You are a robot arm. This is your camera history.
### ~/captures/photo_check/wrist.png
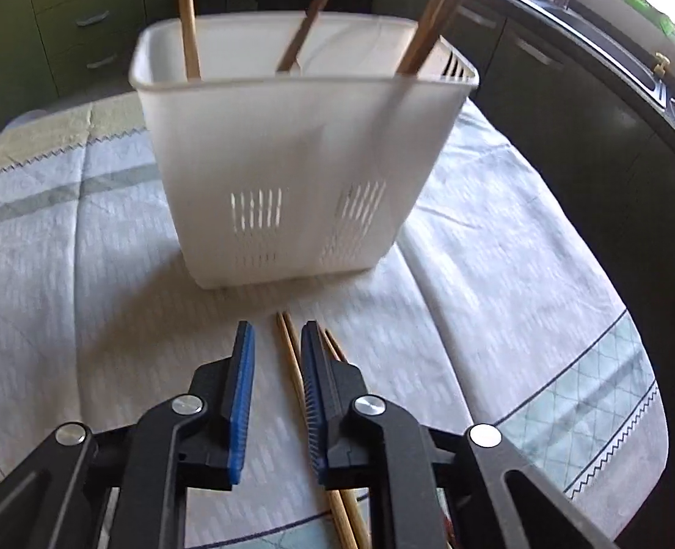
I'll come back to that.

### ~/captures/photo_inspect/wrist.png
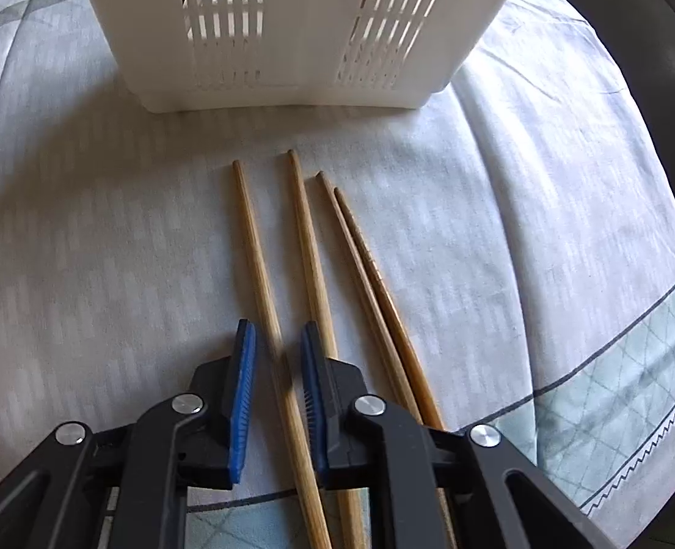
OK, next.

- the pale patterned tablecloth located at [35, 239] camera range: 116 mm
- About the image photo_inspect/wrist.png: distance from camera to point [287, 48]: 111 mm
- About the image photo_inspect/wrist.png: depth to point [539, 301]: 159 mm
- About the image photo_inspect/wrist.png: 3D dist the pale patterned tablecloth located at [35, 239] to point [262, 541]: 152 mm
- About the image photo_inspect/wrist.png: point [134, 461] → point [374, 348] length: 96 mm
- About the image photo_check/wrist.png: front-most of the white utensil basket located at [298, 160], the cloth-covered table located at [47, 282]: the white utensil basket
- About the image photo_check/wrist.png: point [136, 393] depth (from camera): 198 mm
